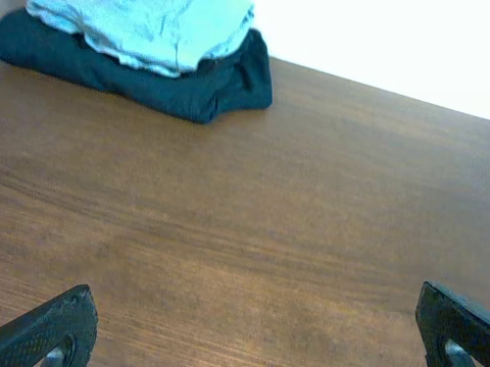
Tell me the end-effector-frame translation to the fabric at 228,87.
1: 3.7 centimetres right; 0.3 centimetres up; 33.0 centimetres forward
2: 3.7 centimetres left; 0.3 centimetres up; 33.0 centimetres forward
2: 3.7 centimetres left; 0.3 centimetres up; 33.0 centimetres forward
